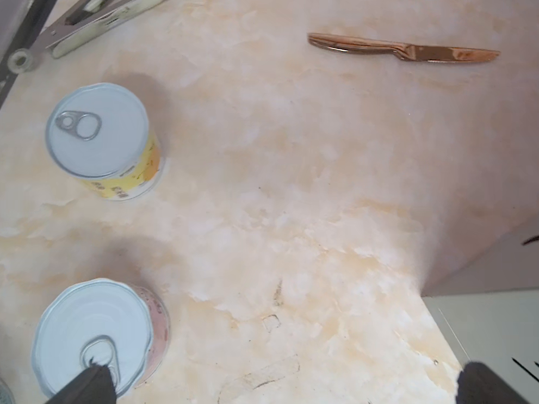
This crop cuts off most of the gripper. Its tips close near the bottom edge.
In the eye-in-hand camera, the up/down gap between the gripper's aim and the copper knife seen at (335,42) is 3.5 centimeters up.
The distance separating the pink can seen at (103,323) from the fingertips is 19.0 centimeters.
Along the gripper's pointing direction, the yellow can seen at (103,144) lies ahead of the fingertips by 19.8 centimeters.
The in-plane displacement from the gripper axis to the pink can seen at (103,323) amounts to 11.5 centimeters left and 9.8 centimeters down.
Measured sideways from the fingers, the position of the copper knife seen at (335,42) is 6.3 centimeters right.
